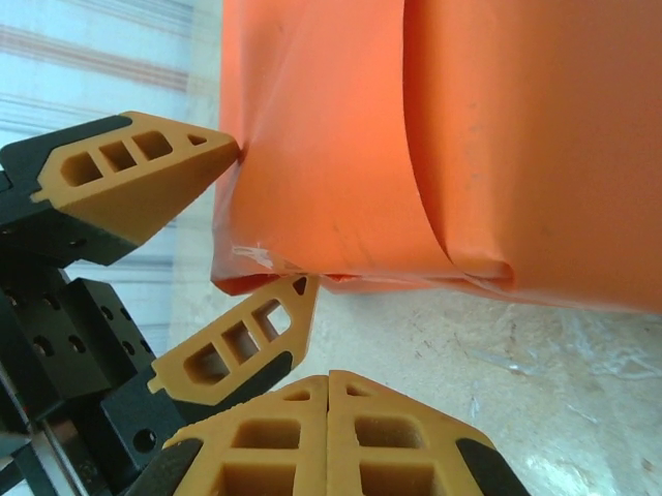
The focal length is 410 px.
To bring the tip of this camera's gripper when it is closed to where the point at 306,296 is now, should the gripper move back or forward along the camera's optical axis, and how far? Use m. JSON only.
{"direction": "forward", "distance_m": 0.037}

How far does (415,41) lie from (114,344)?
0.453 feet

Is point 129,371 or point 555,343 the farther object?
point 129,371

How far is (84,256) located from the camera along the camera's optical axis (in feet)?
0.497

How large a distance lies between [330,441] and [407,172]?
0.143ft

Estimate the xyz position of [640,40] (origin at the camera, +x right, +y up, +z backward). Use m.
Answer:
(0.047, 0.031, -0.062)

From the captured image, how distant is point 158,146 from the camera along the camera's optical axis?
0.464ft

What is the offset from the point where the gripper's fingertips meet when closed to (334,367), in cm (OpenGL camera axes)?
(0.3, -3.2, -12.7)

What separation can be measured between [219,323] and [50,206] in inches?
2.38

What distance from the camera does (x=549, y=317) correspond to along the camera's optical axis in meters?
0.120

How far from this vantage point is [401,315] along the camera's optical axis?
176 millimetres

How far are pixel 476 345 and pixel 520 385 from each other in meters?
0.020

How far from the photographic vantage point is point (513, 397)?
0.129 metres

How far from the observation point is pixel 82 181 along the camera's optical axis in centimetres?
13.0

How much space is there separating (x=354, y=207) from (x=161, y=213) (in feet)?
0.356

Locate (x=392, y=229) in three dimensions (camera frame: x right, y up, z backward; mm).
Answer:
(10, 3, -67)

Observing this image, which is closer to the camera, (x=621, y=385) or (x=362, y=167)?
(x=362, y=167)

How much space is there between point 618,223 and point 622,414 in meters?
0.070

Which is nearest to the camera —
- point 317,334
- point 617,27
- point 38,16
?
point 617,27

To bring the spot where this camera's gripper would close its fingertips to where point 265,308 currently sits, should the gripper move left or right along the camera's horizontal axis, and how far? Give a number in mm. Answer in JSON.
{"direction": "left", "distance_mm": 20}

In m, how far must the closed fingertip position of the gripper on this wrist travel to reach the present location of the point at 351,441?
0.030

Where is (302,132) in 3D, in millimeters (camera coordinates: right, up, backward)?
(-6, 26, -95)

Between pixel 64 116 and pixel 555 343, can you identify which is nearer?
pixel 555 343

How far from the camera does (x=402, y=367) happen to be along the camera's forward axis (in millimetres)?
174

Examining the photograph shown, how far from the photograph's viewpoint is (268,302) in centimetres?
12.6

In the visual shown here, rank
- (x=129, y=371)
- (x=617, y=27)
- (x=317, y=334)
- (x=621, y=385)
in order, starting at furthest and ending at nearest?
(x=317, y=334) → (x=129, y=371) → (x=621, y=385) → (x=617, y=27)

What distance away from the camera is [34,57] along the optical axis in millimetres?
563
